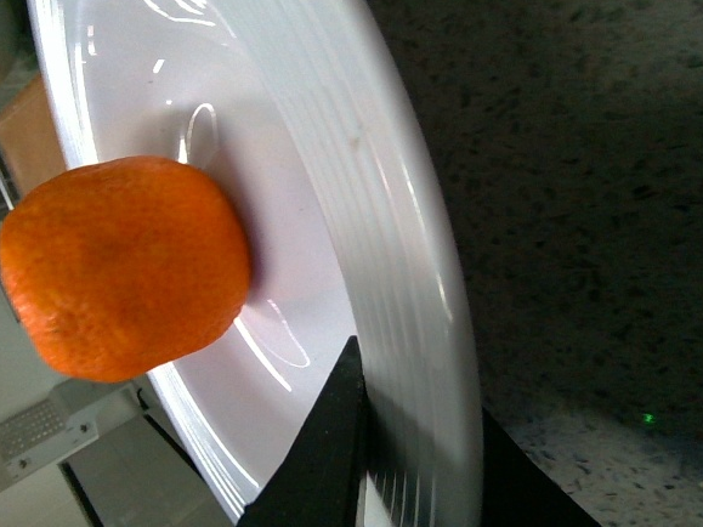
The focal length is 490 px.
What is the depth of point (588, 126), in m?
0.077
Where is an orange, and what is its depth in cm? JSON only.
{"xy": [125, 265], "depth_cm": 12.9}
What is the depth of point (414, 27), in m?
0.091
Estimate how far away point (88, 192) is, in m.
0.133
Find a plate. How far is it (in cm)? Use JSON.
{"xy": [211, 46], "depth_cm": 12.9}
